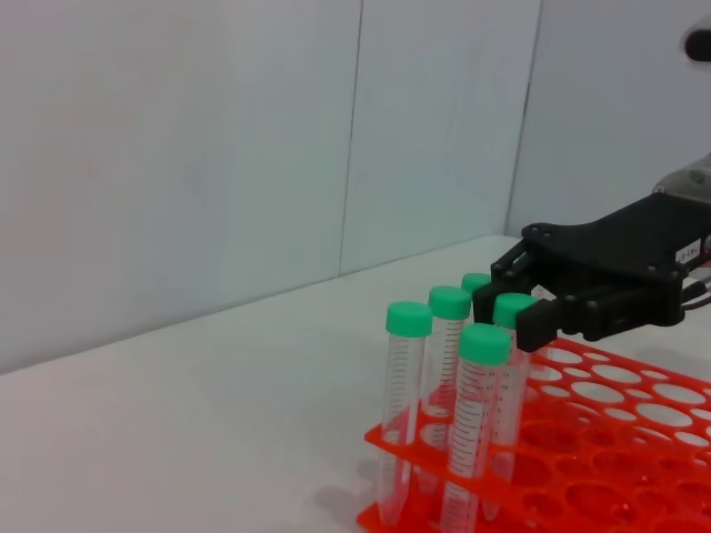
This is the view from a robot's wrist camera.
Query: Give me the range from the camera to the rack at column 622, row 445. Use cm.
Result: 33.8 centimeters
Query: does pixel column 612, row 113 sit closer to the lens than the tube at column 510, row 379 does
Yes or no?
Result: no
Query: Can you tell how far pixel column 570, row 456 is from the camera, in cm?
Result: 32.3 centimeters
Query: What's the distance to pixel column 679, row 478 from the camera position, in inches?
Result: 12.3 inches
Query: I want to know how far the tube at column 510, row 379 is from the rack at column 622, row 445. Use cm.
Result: 7.2 centimeters
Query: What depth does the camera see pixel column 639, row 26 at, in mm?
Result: 855 millimeters
